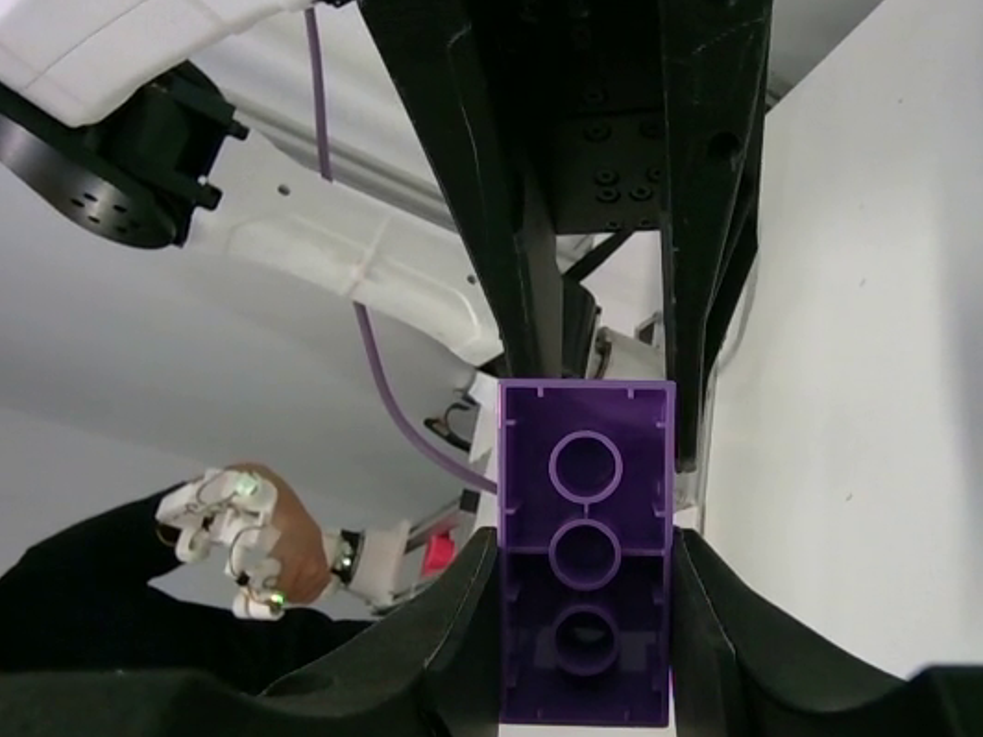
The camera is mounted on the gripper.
The purple lego less wide than 1 centimetre? Write 1 for yes and 0 for no.
0
If I'm looking through this camera, how far away is the purple lego?
13.1 centimetres
